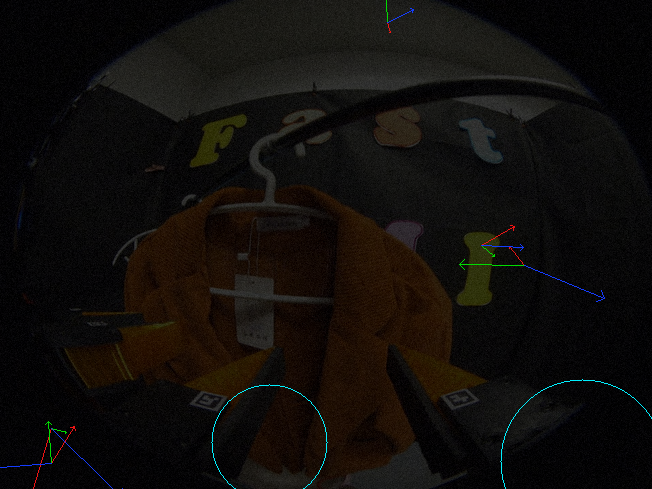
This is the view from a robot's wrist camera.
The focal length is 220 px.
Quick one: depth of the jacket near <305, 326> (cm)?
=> 20.3 cm
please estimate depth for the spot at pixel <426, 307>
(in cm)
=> 18.3 cm
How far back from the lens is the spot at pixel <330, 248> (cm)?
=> 20.5 cm
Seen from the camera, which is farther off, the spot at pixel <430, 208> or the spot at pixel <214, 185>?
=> the spot at pixel <430, 208>
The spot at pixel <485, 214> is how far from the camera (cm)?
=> 62.7 cm
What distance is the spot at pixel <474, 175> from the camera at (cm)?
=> 64.7 cm
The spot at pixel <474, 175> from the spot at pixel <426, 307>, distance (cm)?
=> 75.8 cm
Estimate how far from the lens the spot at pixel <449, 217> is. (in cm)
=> 65.0 cm
